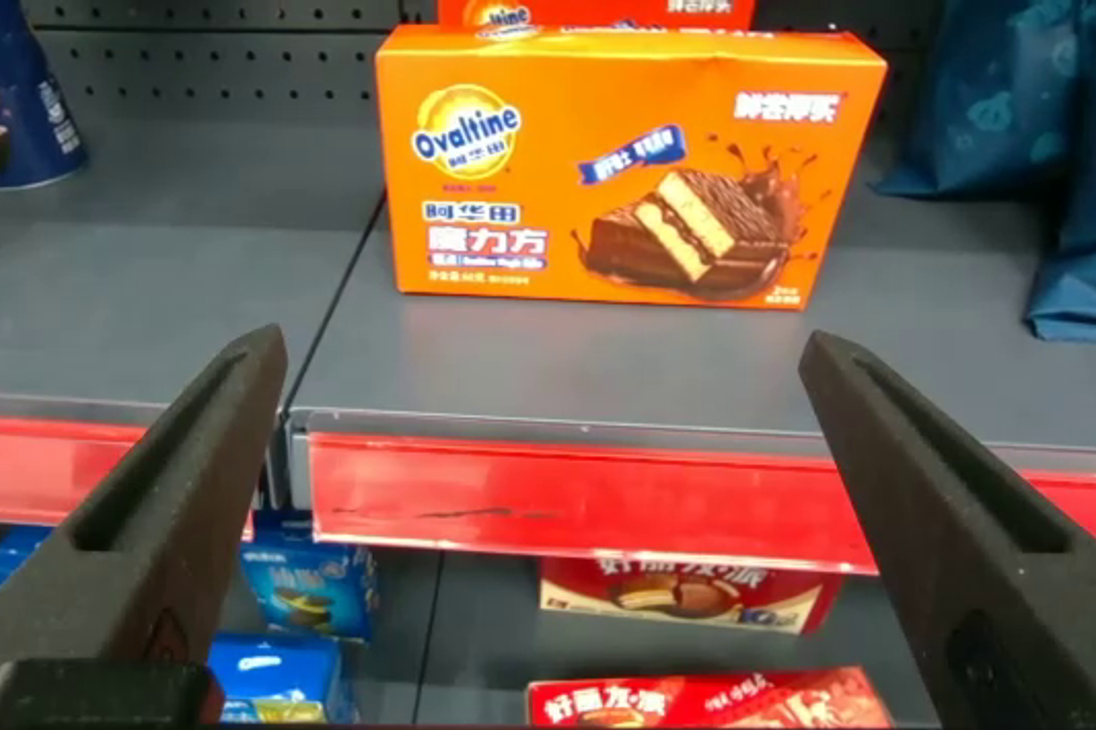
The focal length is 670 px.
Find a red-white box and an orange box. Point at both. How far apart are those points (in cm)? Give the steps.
Red-white box: pixel (825, 698), depth ≈ 47.2 cm
Orange box: pixel (619, 161), depth ≈ 26.9 cm
Offset in the image plane ≈ 36.6 cm
Depth offset = 47.2 - 26.9 = 20.3 cm
Total distance = √(offset in the image plane² + depth offset²) = √(36.6² + 20.3²) = 41.9 cm
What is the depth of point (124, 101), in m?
0.474
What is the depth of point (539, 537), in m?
0.251
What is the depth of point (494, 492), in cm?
24.7
